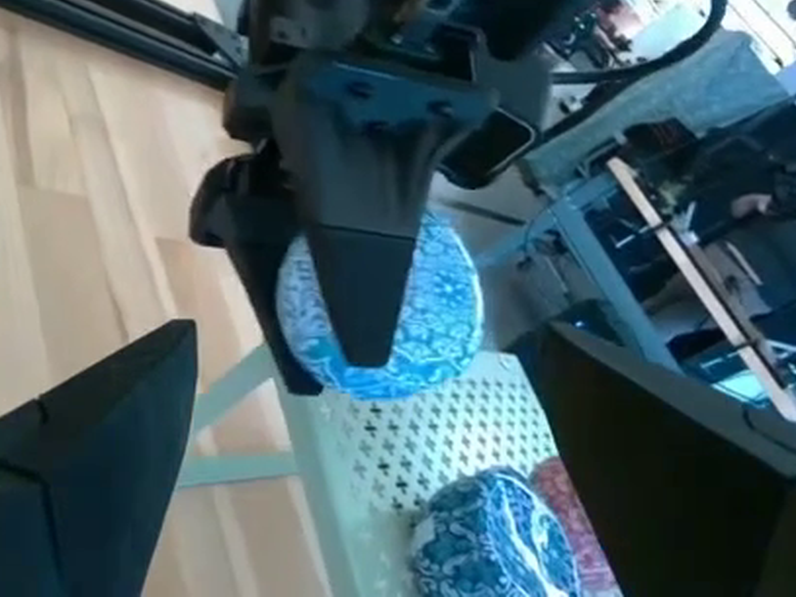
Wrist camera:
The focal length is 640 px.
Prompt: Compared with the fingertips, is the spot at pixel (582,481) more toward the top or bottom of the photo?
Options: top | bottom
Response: bottom

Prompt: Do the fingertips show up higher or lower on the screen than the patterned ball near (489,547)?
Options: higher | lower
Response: higher

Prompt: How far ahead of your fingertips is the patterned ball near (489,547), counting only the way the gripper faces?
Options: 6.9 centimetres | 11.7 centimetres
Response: 6.9 centimetres

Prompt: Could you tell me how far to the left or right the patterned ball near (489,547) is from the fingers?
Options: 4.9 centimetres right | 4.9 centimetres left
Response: 4.9 centimetres right

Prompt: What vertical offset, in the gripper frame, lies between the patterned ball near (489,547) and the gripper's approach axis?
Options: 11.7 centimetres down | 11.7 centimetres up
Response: 11.7 centimetres down

